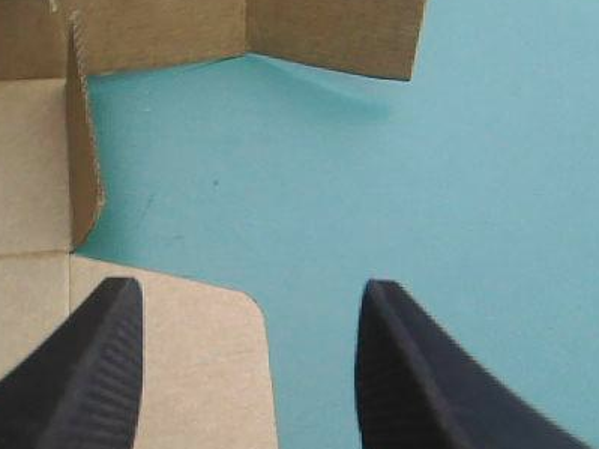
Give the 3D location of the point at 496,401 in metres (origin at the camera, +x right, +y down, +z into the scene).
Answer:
(0.022, 0.020, 0.089)

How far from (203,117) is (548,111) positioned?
20.6 cm

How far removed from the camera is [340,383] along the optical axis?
38.4 cm

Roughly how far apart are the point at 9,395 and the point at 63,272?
305mm

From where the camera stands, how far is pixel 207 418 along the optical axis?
1.209 feet

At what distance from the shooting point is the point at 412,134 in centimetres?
43.5

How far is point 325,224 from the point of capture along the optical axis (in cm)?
41.0

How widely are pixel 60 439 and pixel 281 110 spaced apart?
1.191 ft

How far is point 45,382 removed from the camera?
0.087 meters

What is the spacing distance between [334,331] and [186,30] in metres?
0.183

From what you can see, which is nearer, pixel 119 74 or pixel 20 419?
pixel 20 419

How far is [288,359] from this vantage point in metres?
0.384

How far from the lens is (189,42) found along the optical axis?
41.7 cm

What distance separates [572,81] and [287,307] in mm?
227

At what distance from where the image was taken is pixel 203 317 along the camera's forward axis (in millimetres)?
382

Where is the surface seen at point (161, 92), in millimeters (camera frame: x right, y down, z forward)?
(-80, -76, 420)

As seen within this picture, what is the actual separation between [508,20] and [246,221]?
0.215 meters

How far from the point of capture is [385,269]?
1.334 ft

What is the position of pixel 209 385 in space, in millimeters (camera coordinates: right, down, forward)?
(-44, 78, 373)
